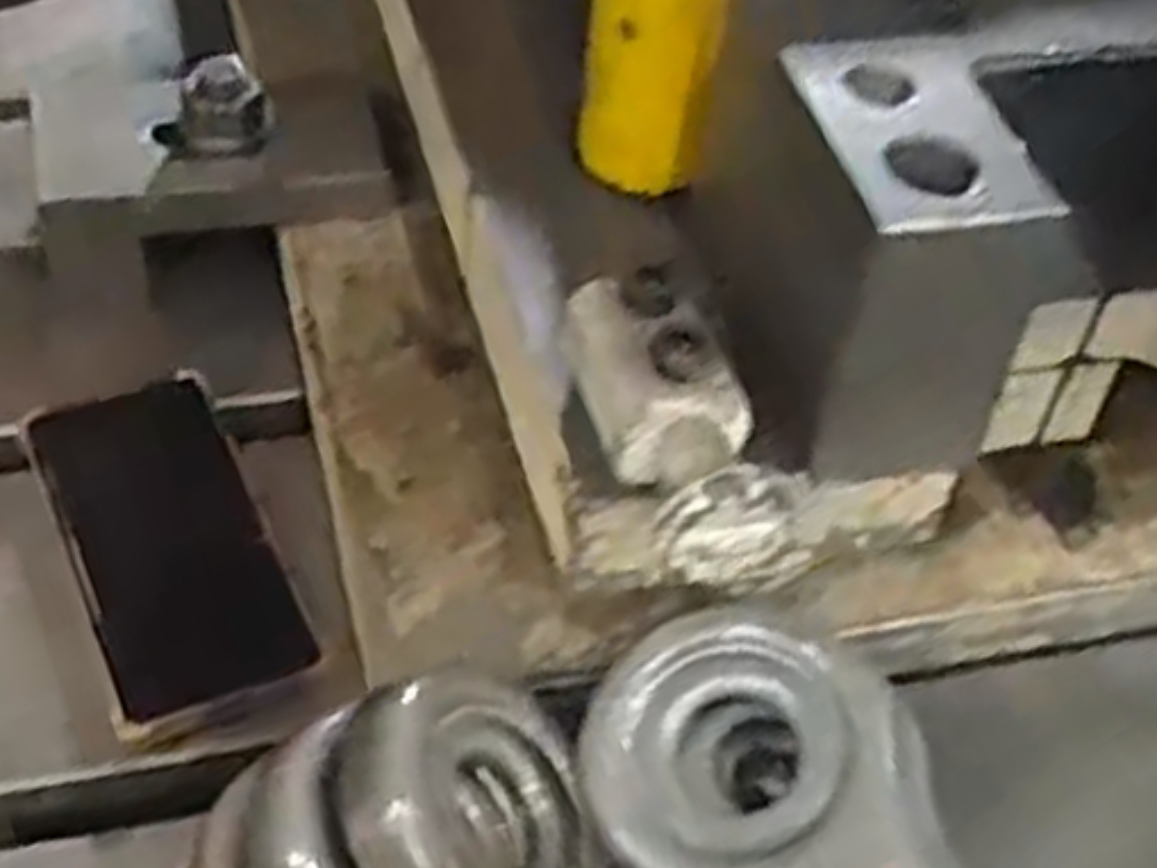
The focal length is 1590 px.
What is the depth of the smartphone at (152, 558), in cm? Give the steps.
Edge pixels: (102, 398), (208, 723)
Actual span parallel to the image plane ≈ 13.2 cm
Span in the image = sqrt((208 - 102)^2 + (723 - 398)^2) = 342 px
Distance from the camera = focal length * actual span / span in the image = 1590 * 13.2 / 342 = 61.4 cm
